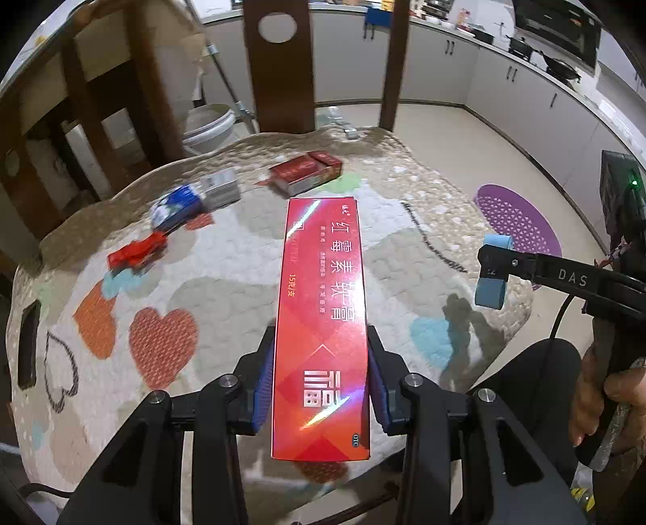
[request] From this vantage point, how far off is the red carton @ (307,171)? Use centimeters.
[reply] 31.1 cm
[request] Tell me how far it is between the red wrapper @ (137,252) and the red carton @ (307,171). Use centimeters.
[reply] 24.1 cm
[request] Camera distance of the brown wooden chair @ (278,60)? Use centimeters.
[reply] 24.6 cm
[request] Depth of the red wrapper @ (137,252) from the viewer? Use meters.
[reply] 0.239 m
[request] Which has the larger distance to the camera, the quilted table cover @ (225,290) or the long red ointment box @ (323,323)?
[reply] the quilted table cover
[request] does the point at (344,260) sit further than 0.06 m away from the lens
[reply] yes
